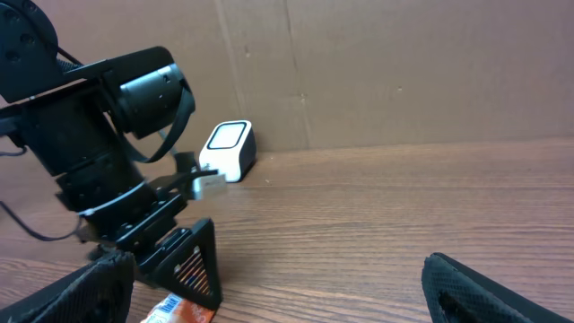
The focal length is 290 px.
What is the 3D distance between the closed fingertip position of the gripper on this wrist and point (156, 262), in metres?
0.16

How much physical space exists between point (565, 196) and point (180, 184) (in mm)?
463

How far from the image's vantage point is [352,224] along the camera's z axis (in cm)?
39.5

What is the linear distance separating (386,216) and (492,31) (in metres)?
0.35

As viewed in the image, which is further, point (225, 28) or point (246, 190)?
point (225, 28)

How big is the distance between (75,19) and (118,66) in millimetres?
671

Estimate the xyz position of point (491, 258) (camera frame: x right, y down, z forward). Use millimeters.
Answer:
(218, 103, 303)

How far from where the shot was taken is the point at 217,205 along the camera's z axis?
1.670 ft

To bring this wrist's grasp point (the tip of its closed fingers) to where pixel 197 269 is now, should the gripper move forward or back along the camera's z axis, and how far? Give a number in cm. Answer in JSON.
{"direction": "forward", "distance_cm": 15.3}

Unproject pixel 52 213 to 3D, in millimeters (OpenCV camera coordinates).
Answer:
(-477, 110, 592)

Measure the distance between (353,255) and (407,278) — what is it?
6.4 centimetres

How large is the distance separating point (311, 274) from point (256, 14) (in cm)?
48.1

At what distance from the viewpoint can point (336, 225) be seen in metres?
0.40

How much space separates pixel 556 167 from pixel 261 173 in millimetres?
477

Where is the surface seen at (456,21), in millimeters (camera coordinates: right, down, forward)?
(283, -228, 472)

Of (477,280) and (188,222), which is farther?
(188,222)

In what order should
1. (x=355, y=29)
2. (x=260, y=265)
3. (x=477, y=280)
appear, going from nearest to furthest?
1. (x=477, y=280)
2. (x=260, y=265)
3. (x=355, y=29)

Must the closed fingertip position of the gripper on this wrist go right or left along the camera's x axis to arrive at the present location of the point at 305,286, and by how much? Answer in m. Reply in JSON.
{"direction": "right", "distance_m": 0.023}

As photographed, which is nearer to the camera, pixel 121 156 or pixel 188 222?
pixel 121 156

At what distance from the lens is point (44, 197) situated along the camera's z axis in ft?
2.23

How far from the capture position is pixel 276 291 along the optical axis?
317 millimetres

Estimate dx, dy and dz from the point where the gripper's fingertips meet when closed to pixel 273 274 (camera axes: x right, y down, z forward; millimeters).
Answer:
(-13, 99, 246)

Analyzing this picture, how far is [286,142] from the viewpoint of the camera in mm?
668

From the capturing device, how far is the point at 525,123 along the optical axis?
507mm

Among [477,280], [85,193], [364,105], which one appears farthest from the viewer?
[364,105]

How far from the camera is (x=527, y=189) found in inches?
15.39

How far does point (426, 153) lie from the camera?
536 mm
